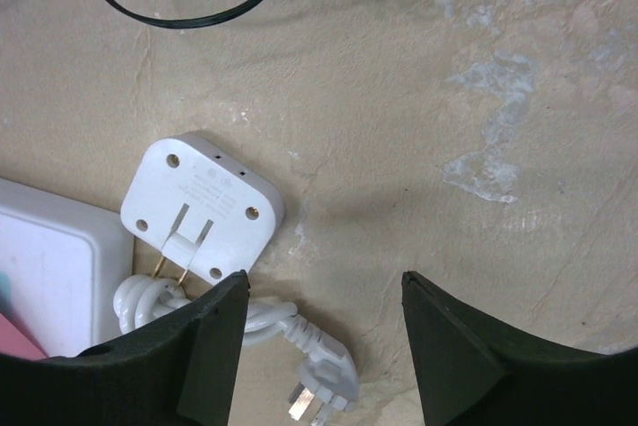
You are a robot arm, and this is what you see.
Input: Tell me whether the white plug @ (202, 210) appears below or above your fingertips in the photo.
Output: Above.
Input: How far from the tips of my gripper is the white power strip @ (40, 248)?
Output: 128 mm.
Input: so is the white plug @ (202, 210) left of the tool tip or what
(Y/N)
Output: Y.
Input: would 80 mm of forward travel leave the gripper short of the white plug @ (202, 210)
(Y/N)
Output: N.
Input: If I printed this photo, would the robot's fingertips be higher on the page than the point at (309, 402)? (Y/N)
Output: Y.
